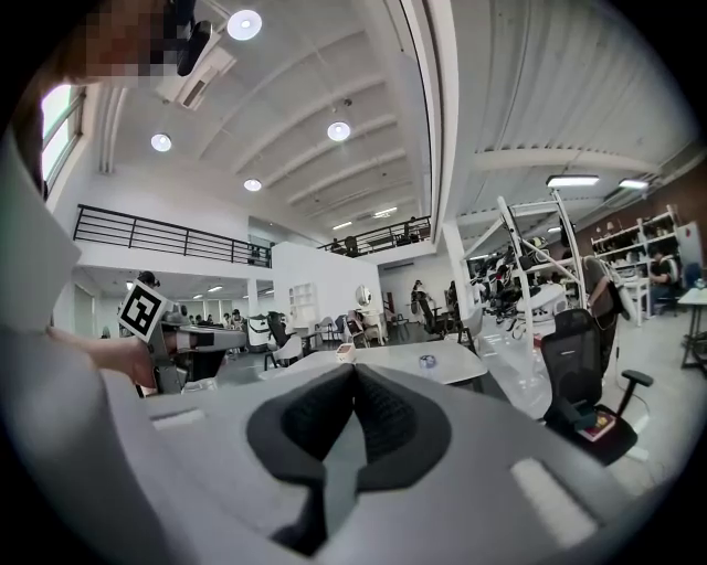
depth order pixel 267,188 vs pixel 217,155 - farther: pixel 267,188
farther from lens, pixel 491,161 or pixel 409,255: pixel 409,255
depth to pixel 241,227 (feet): 17.7
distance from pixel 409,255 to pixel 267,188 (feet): 21.6
